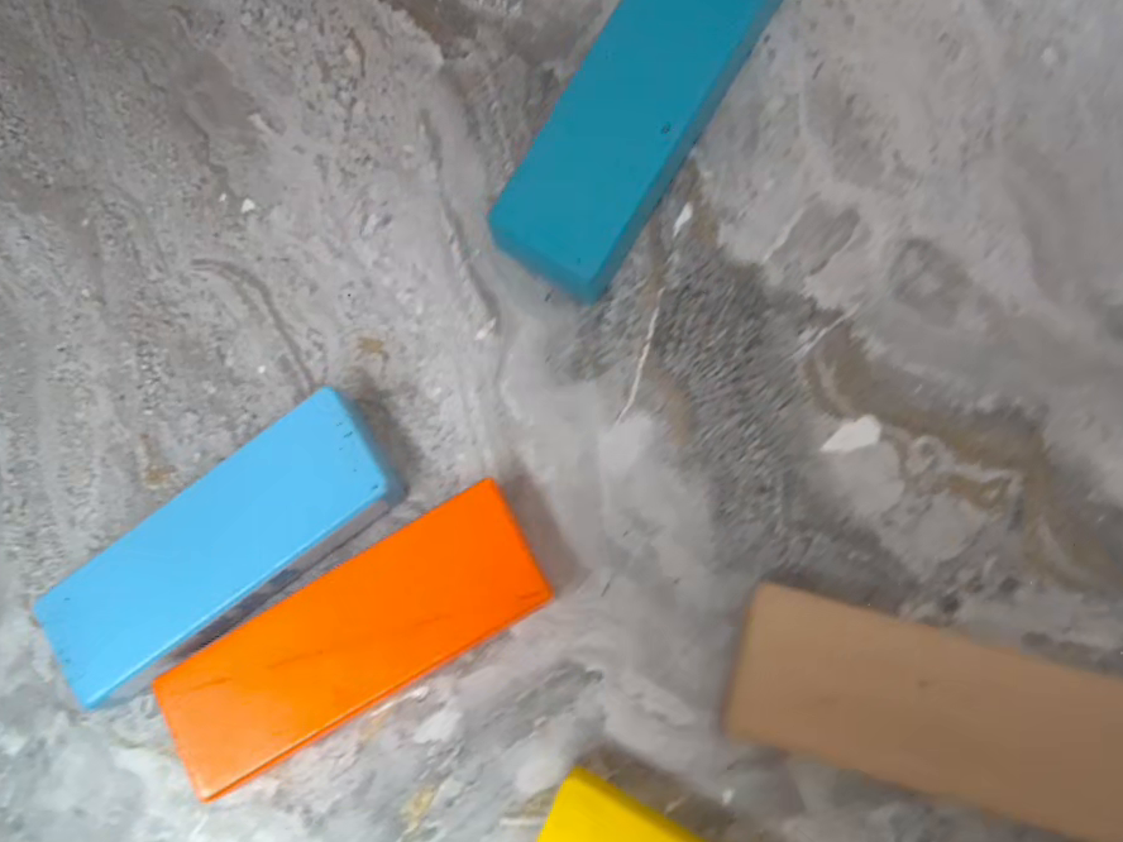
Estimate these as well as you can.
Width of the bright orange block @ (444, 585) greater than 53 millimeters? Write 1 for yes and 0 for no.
0
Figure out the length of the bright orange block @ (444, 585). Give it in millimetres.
Approx. 89 millimeters.
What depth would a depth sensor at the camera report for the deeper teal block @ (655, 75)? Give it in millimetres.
Approx. 194 millimeters.
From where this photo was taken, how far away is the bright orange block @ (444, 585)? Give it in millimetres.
Approx. 187 millimeters.
